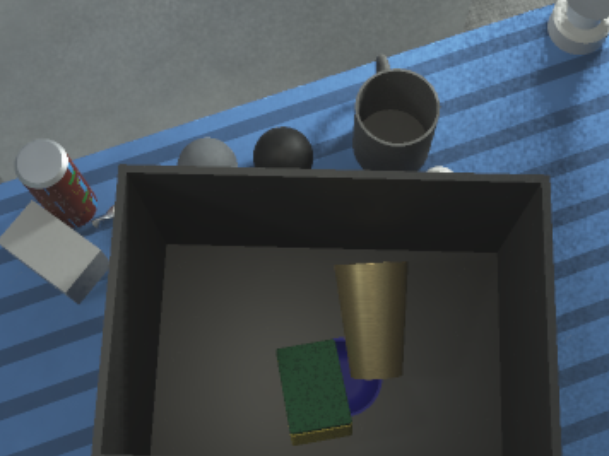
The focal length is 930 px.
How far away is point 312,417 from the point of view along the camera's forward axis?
890 millimetres

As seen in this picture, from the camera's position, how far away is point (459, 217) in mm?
911

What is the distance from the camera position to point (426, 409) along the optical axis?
0.968 m

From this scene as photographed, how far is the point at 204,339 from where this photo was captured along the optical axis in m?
0.997

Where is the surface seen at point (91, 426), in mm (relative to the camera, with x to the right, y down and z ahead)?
(-224, 209, 973)

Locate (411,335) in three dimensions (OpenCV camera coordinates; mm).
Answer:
(115, 116, 993)

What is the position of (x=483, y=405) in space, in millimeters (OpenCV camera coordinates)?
(188, 187, 968)

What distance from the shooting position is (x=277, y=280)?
1015 millimetres

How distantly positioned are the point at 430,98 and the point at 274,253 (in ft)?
0.780

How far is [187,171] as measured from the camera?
823mm

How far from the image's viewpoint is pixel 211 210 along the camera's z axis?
0.916 m

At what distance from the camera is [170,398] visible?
0.977 m

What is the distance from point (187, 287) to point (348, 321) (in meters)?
0.199

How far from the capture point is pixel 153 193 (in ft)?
2.870
